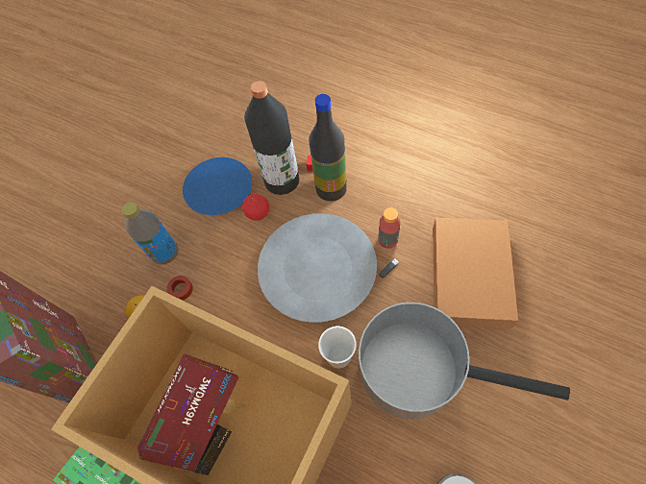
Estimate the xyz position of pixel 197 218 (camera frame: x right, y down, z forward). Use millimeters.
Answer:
(-299, -57, 1178)

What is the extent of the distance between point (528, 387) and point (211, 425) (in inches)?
21.44

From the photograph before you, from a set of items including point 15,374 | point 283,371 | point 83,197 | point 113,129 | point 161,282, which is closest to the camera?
point 15,374

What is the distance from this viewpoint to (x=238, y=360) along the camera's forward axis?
100.7cm

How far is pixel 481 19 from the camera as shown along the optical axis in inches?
56.52

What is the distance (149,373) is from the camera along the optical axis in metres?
0.94

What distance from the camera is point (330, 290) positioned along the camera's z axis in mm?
1063

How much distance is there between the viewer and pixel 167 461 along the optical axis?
80.5 cm

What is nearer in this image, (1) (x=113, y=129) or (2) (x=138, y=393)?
(2) (x=138, y=393)

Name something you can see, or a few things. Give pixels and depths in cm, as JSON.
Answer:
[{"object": "bottle", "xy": [328, 153], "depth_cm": 101.0}, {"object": "plate", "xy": [217, 185], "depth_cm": 121.3}, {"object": "box", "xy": [187, 414], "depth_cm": 81.4}]

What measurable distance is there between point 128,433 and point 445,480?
60.4 centimetres

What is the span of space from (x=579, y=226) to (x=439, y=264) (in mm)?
361

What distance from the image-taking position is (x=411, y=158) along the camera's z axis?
1.22m

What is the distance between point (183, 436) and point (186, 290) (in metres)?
0.34

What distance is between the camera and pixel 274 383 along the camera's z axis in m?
0.98

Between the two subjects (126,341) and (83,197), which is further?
(83,197)

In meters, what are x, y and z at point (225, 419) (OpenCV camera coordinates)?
(-0.189, 0.345, 0.956)

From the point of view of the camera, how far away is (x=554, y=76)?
1314mm
